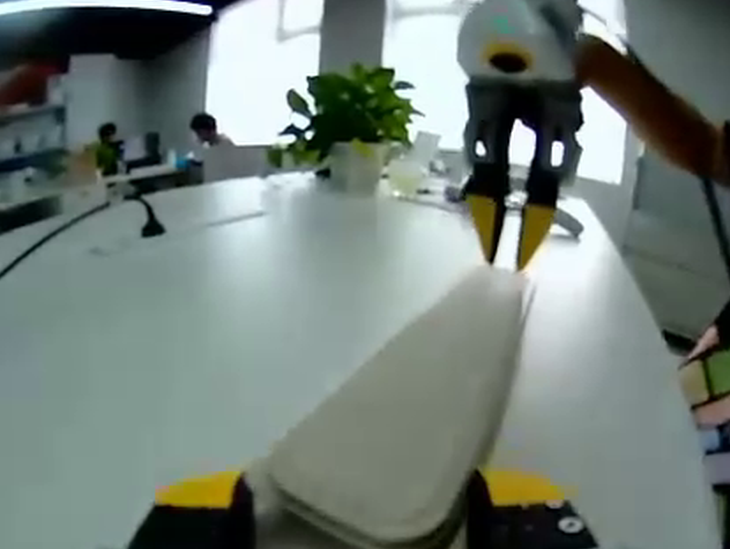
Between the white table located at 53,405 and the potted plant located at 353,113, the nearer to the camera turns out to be the white table.
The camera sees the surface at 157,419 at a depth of 13.6 centimeters.
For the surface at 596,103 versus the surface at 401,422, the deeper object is the surface at 596,103.
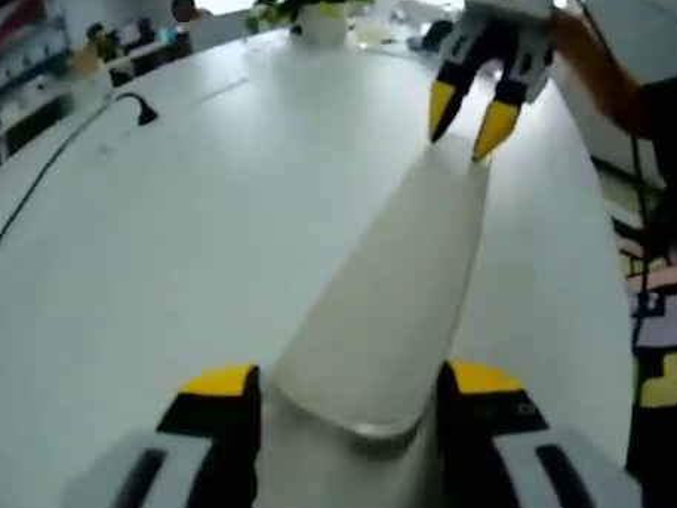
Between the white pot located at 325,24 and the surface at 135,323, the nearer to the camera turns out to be the surface at 135,323.
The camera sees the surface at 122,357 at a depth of 13.5 centimeters.
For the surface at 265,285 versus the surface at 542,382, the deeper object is the surface at 265,285.
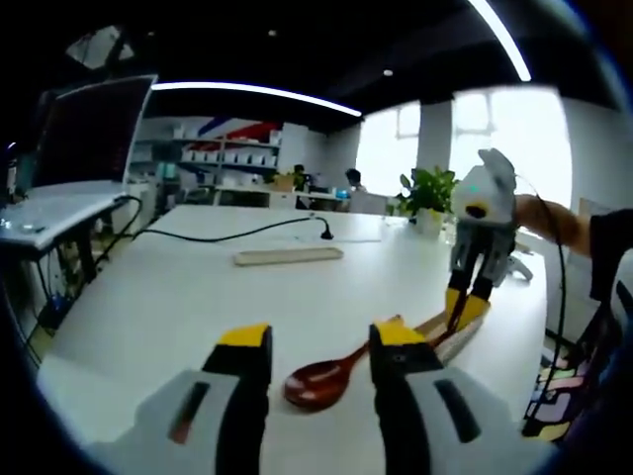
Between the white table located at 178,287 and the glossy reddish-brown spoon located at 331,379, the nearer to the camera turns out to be the glossy reddish-brown spoon.
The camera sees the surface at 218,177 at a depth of 431.8 centimeters.
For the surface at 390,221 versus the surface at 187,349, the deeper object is the surface at 390,221.
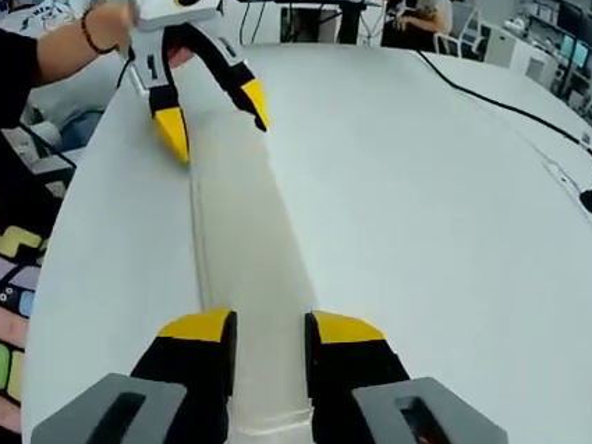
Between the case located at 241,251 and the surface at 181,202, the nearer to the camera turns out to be the case located at 241,251.
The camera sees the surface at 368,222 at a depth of 21.4 centimeters.
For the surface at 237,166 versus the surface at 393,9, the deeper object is the surface at 393,9.
